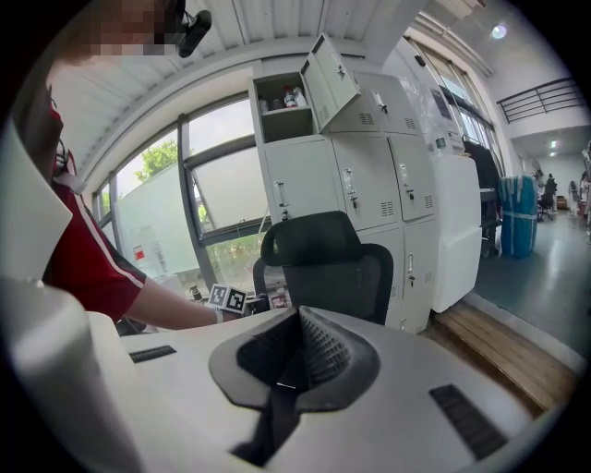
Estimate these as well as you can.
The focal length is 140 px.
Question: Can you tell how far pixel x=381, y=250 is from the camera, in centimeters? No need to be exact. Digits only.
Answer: 42

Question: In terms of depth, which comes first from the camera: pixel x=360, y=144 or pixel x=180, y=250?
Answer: pixel x=360, y=144

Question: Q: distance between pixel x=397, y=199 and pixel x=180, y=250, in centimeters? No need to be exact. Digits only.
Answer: 202

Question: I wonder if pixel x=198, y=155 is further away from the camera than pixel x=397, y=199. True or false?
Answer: True.

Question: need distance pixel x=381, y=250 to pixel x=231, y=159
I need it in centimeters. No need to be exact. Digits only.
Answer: 155

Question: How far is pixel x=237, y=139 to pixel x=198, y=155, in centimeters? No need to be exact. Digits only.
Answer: 46

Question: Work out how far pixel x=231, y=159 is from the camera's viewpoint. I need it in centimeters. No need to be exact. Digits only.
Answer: 127

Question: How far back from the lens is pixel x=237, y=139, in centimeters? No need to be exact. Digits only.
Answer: 116

